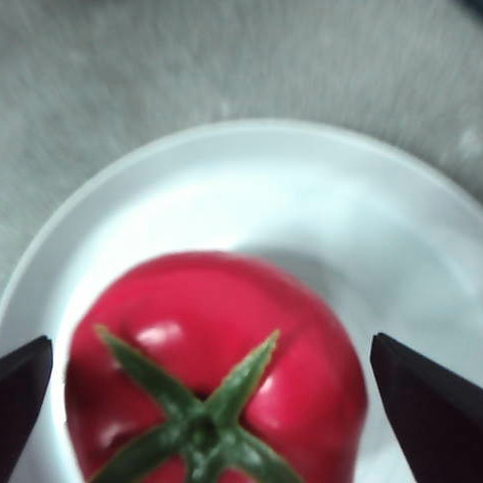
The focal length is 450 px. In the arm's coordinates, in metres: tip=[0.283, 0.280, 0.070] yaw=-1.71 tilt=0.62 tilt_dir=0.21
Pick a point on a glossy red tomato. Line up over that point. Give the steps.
Glossy red tomato: at (214, 352)
Spot straight below the gripper: (215, 349)
Offset right in the picture: about 0.005 m
Offset up in the picture: about 0.000 m
Picture right, in the arm's axes = (cos(yaw), sin(yaw)) = (cos(-1.71), sin(-1.71)) = (-0.139, -0.990)
Picture up, in the arm's axes = (-sin(yaw), cos(yaw)) = (0.990, -0.139)
Move = offset right * picture right + offset up * picture up = 0.005 * (-0.139, -0.990) + 0.000 * (0.990, -0.139) = (-0.001, -0.005) m
New position = tip + move = (0.283, 0.280) + (-0.001, -0.005) = (0.282, 0.275) m
Distance to move = sqrt((-0.001)^2 + (-0.005)^2) = 0.005 m
Lined up before the move (within 0.02 m)? 0.005 < 0.02, so yes
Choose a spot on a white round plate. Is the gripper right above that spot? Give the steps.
White round plate: at (285, 192)
Spot straight below the gripper: (215, 349)
Offset right in the picture: about 0.018 m
Offset up in the picture: about 0.054 m
Picture right, in the arm's axes = (cos(yaw), sin(yaw)) = (cos(-1.71), sin(-1.71)) = (-0.139, -0.990)
Picture up, in the arm's axes = (-sin(yaw), cos(yaw)) = (0.990, -0.139)
Move = offset right * picture right + offset up * picture up = 0.018 * (-0.139, -0.990) + 0.054 * (0.990, -0.139) = (0.051, -0.025) m
New position = tip + move = (0.283, 0.280) + (0.051, -0.025) = (0.334, 0.255) m
Distance to move = sqrt(0.051^2 + (-0.025)^2) = 0.057 m
Lined up (within 0.02 m)? 0.057 >= 0.02, so no
